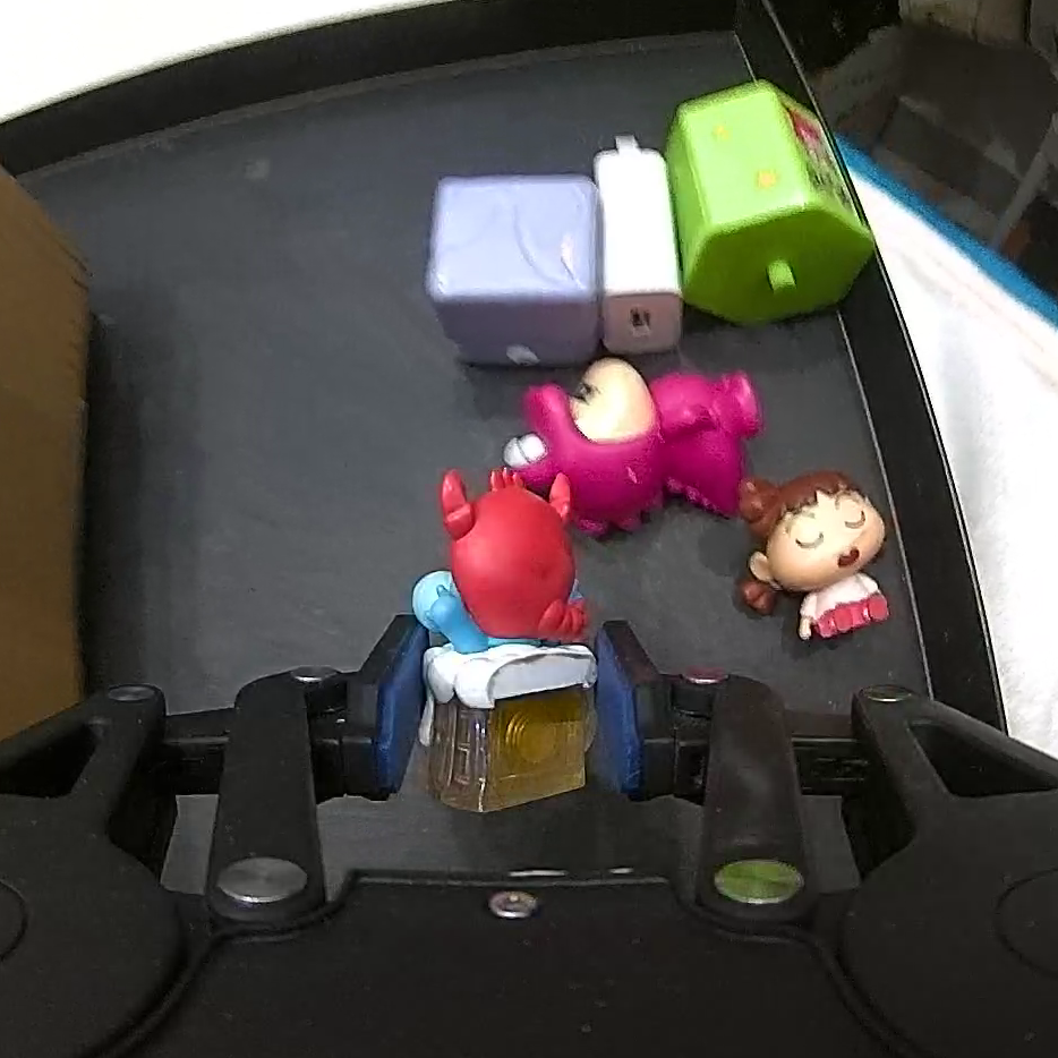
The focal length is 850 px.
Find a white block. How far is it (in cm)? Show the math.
Location: (637, 264)
Edge pixels: (601, 247), (675, 244)
Size in pixels = sqrt((675 - 601)**2 + (247 - 244)**2) = 74 px
Physical size ~ 2.0 cm
Distance = focal length * physical size / size in pixels = 850 * 2.0 / 74 = 23.0 cm
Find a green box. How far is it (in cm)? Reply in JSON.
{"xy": [761, 219], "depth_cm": 20.3}
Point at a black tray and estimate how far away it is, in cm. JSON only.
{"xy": [286, 321], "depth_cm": 26.1}
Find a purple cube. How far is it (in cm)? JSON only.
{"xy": [512, 264], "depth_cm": 21.3}
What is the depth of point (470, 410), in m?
0.24
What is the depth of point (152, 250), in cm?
28.0
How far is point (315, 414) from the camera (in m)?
0.25
